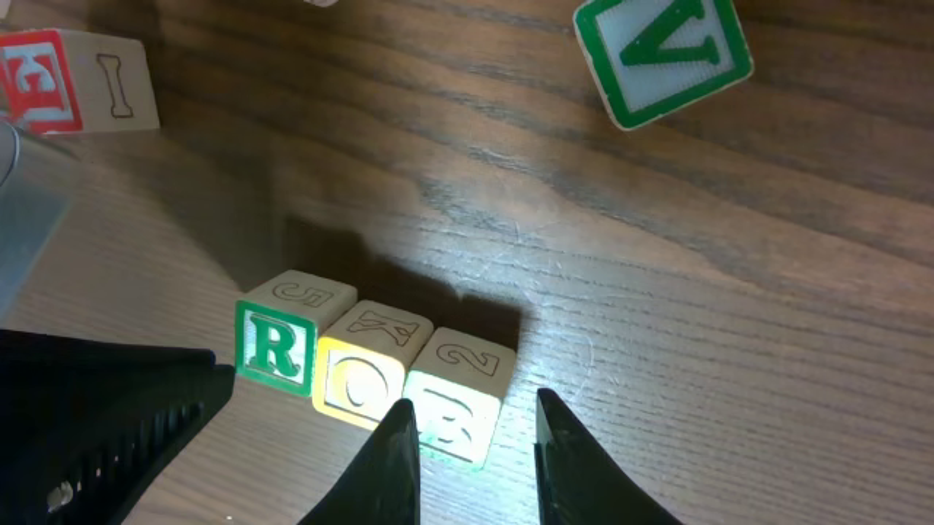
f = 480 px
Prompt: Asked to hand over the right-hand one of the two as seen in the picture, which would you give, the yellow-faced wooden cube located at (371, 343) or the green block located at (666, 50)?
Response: The green block

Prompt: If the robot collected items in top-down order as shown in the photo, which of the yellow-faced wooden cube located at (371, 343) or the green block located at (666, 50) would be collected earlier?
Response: The green block

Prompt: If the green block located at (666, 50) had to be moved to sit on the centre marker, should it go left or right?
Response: Left

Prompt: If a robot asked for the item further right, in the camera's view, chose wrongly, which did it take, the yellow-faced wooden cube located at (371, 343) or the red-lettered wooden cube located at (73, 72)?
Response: The red-lettered wooden cube

